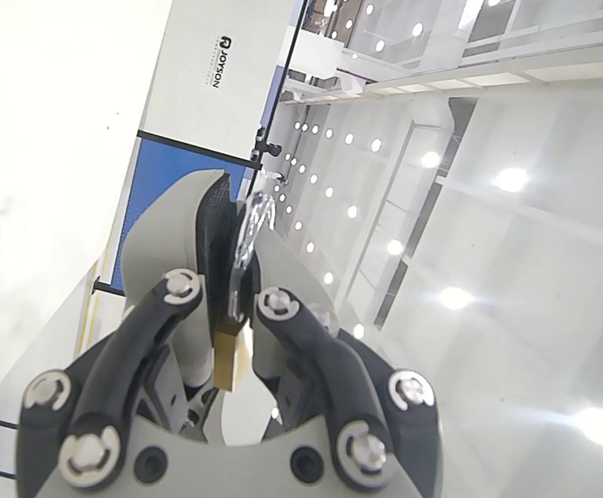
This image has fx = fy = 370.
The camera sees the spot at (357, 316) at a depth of 10155 millimetres.
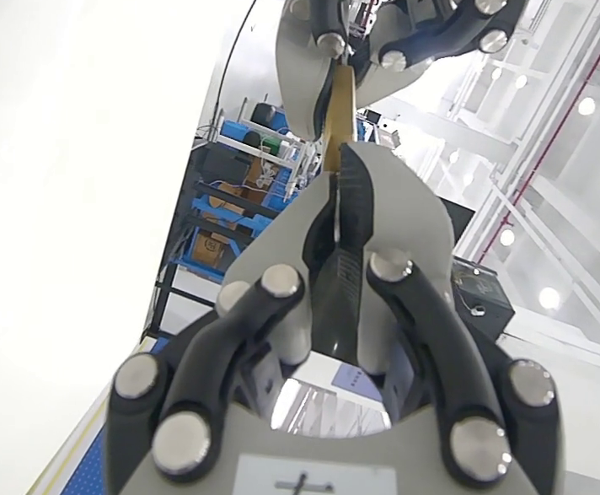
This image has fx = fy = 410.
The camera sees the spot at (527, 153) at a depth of 5766 millimetres.
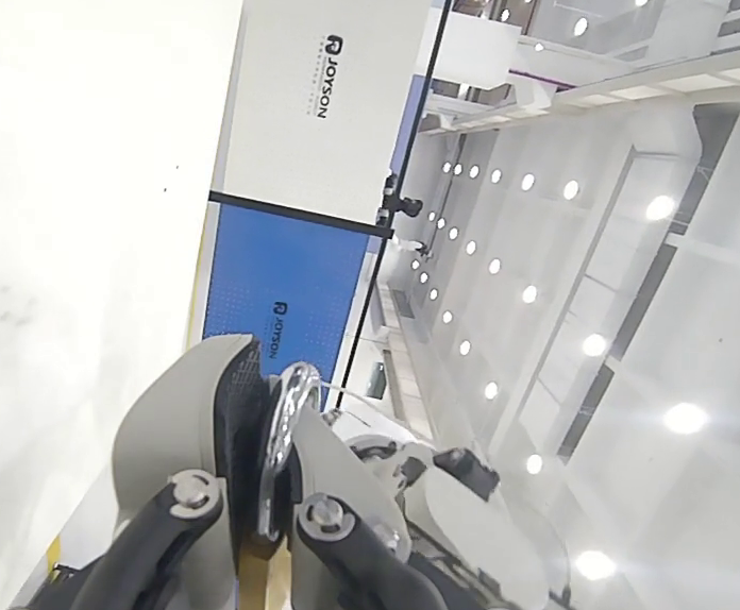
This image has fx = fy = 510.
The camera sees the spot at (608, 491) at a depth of 7943 millimetres.
